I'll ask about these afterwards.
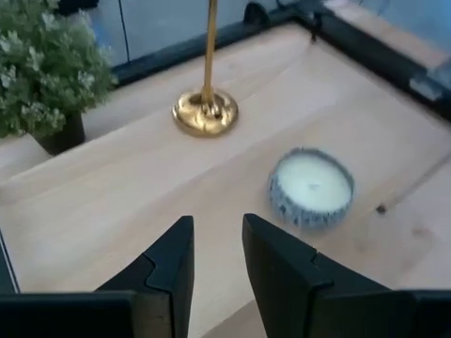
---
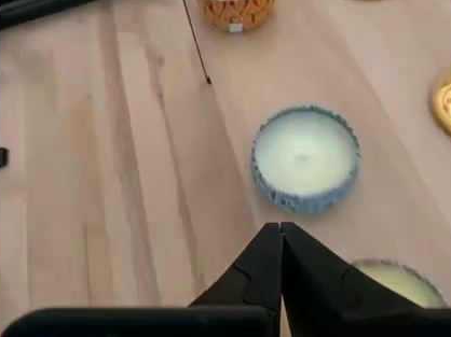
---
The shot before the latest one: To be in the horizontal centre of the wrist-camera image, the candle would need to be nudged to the left.
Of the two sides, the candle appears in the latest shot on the right.
